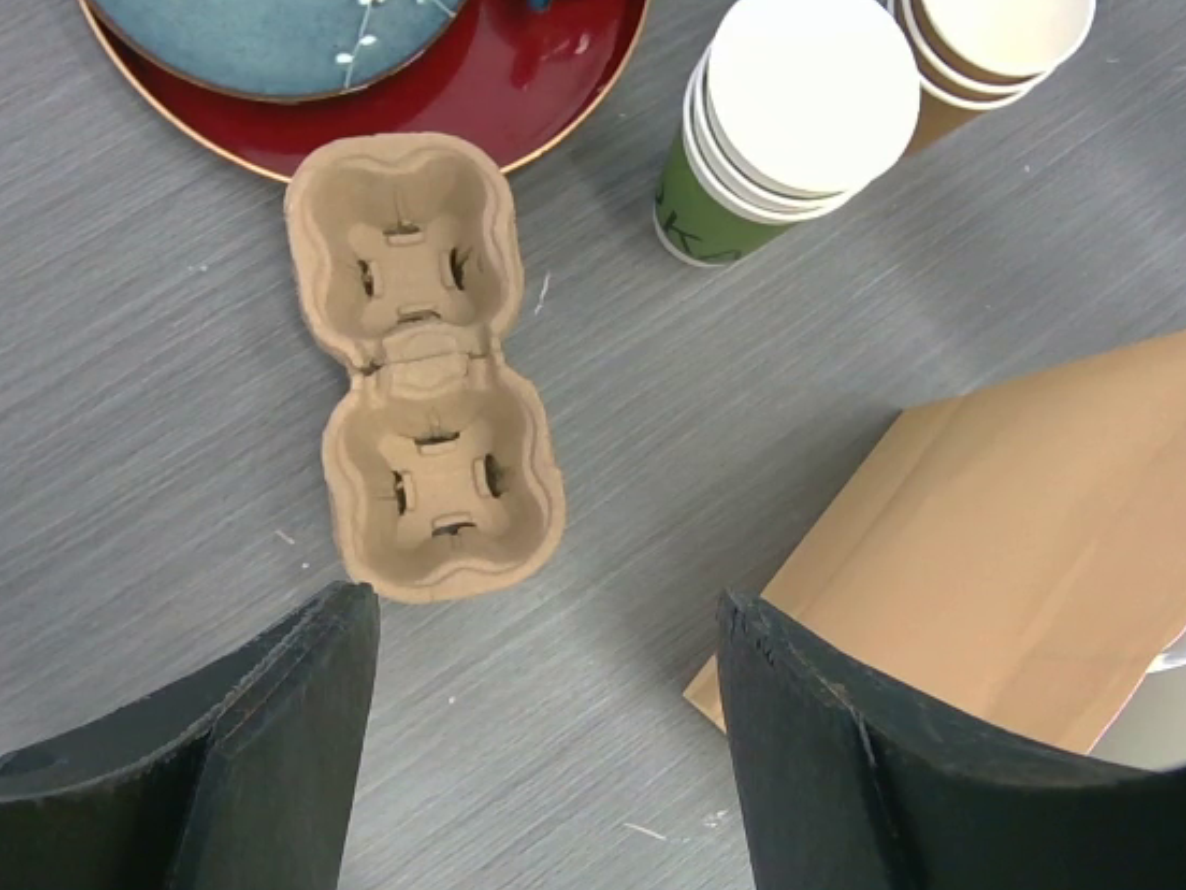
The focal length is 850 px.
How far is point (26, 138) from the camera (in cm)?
42.1
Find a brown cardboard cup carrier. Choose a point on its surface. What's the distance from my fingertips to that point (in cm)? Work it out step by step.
Where the fingertips would meet: at (543, 600), depth: about 14.9 cm
Brown cardboard cup carrier: at (447, 501), depth: about 41.9 cm
Forward = object depth - fingertip depth = 41.9 - 14.9 = 27.0 cm
Right of the fingertips: about -5.3 cm
Down from the fingertips: about -1.6 cm
Distance = sqrt(forward^2 + right^2 + down^2) = sqrt(27.0^2 + (-5.3)^2 + (-1.6)^2) = 27.6 cm
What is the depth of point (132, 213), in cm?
42.7
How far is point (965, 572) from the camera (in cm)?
30.0
